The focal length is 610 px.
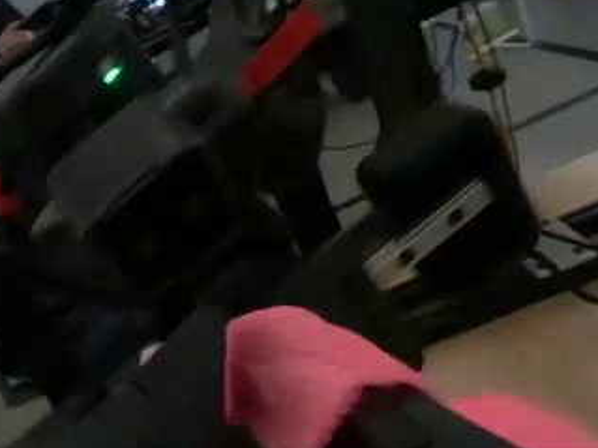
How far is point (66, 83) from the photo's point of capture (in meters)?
0.213

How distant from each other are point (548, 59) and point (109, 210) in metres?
3.569

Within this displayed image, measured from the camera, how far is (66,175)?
175mm

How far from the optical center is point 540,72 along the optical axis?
10.716 feet

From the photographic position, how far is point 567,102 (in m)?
2.854

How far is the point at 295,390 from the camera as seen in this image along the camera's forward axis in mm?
86

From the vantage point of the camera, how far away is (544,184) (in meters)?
0.686

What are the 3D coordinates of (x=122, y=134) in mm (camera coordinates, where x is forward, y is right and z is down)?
(176, -53, -27)

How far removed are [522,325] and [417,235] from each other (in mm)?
359

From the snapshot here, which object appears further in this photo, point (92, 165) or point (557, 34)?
point (557, 34)

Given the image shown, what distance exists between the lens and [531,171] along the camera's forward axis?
2458mm

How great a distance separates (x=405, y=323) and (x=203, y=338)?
120 millimetres

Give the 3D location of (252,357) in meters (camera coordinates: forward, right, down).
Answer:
(0.095, -0.008, 0.021)

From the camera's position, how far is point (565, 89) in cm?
297.9

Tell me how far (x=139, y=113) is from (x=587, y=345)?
411 mm

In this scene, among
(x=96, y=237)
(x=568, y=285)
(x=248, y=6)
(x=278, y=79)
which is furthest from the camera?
(x=568, y=285)

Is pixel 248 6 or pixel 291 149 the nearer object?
pixel 291 149

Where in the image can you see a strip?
(522,426)
